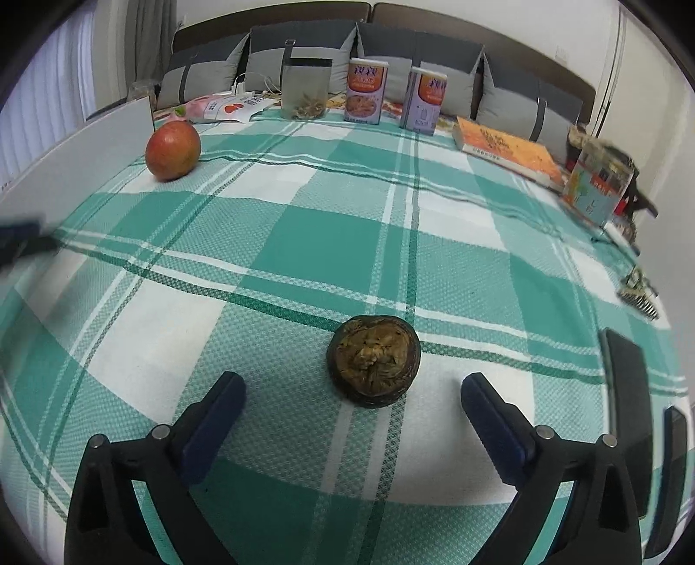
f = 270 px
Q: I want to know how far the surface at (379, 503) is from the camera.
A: around 0.084 metres
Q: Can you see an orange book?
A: yes
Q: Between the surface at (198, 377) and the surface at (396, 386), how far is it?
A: around 0.091 metres
